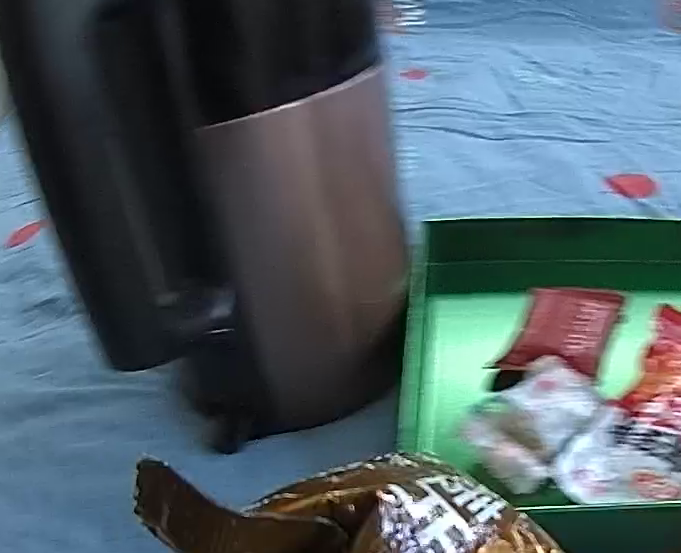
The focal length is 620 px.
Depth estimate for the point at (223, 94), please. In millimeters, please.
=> 213 mm
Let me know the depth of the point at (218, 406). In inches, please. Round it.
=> 11 in
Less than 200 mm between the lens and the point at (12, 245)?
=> no
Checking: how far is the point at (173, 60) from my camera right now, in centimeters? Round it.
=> 20 cm
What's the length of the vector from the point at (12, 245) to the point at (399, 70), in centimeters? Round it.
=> 54 cm
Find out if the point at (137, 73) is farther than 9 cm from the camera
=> yes
